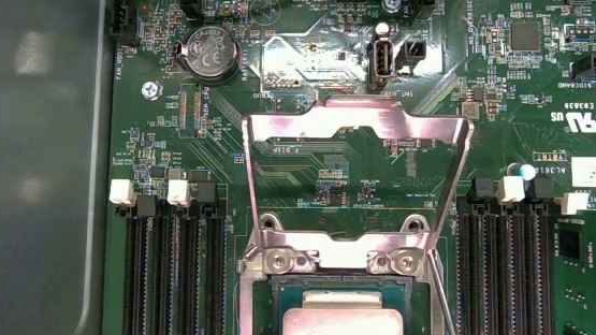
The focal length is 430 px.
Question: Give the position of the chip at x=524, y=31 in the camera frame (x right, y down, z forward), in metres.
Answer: [0.087, -0.050, 0.165]

